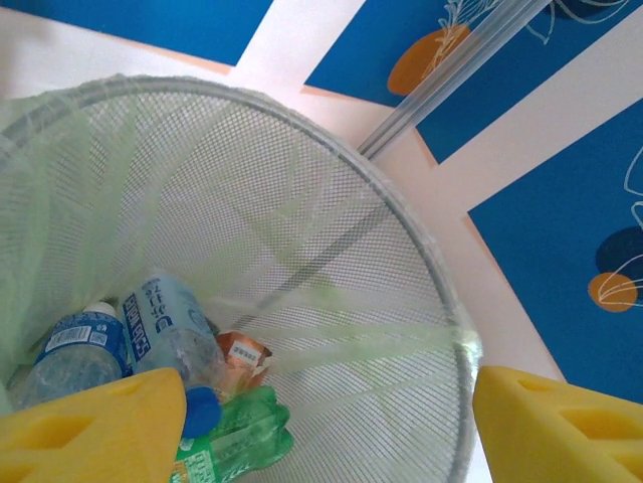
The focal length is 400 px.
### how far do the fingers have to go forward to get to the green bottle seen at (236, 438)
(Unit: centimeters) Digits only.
14.4

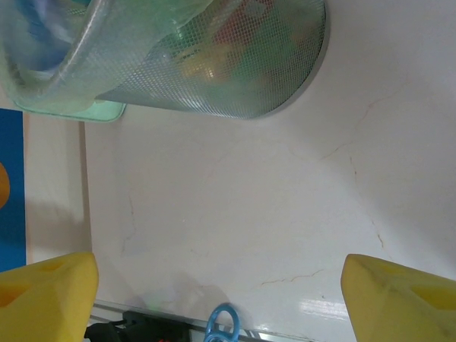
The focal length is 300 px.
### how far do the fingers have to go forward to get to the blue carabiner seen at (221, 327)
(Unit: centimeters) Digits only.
22.3

